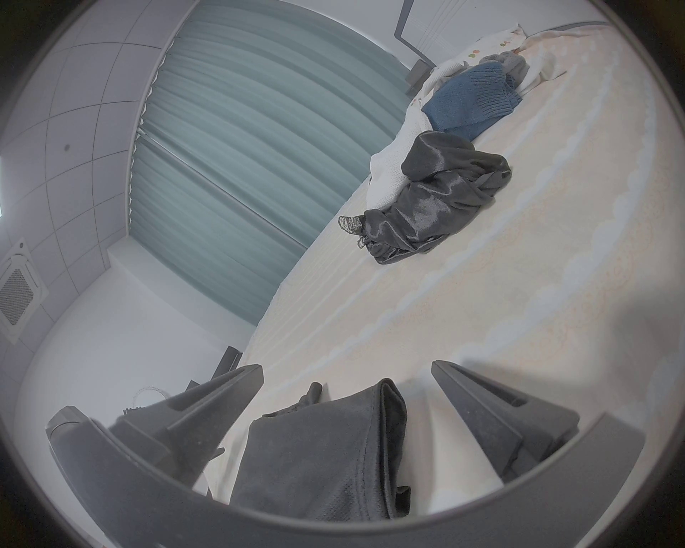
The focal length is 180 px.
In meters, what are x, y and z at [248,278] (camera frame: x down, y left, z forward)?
(0.044, 1.106, 2.041)

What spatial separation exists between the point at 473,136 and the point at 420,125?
4.23 inches

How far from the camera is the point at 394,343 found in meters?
0.15

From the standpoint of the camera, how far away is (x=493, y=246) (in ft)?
0.38

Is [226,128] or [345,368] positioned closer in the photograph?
[345,368]

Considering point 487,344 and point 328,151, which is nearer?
point 487,344

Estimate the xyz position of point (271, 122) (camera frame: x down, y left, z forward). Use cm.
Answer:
(-118.1, 54.9, 113.1)

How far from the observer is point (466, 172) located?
0.451 feet

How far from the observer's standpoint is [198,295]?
7.268 ft

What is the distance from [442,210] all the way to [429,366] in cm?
13.6

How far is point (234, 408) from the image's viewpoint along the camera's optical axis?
0.06m

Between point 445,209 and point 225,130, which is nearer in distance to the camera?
point 445,209

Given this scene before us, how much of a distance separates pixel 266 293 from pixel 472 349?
2.29 m

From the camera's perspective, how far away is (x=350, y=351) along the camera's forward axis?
0.655 feet

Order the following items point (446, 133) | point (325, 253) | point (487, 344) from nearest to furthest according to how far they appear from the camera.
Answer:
point (487, 344), point (446, 133), point (325, 253)

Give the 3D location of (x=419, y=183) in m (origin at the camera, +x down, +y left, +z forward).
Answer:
(-0.095, -0.081, 0.175)

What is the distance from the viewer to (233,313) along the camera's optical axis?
8.014 feet

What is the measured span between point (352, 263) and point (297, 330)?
20.5 cm

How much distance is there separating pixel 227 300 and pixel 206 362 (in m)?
0.95

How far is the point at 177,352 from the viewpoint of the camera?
1.87m

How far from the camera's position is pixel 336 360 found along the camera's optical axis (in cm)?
21.0

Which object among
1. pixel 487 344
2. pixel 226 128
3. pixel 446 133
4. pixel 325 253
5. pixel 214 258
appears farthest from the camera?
pixel 214 258

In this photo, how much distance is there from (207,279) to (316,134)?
2.15 meters
